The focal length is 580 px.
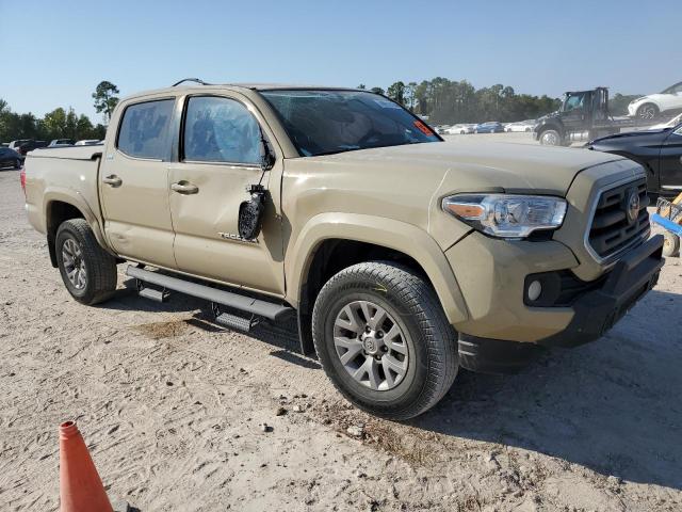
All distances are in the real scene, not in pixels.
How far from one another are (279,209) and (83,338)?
2.40m

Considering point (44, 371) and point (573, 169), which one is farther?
point (44, 371)

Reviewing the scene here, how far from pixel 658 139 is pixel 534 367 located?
673 centimetres

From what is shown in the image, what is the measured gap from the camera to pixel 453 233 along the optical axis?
9.07ft

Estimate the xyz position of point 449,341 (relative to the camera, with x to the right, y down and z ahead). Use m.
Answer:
(0.55, 0.44, 2.94)

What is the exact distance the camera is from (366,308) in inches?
125

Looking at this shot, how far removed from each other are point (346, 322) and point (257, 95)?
1.69m

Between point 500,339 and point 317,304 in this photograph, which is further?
point 317,304

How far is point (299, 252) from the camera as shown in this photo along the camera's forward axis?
11.1 feet

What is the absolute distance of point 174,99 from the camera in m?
4.48

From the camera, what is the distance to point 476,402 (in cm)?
345

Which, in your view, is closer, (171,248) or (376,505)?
(376,505)

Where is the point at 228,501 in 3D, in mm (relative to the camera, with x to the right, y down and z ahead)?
(-516, 1127, 2641)

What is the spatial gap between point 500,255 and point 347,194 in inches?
36.5

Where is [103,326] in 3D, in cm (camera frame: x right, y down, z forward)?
(-210, 63, 509)

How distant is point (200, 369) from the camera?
4094 mm

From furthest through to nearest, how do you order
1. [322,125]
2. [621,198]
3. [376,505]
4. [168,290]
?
[168,290], [322,125], [621,198], [376,505]

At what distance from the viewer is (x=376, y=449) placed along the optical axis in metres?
3.01

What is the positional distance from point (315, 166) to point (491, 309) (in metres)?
1.33

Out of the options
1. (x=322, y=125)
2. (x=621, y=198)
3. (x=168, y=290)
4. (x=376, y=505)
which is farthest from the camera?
(x=168, y=290)

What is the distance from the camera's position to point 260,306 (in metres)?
3.86

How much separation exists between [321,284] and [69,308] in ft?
10.7

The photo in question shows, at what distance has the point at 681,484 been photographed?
2648 millimetres
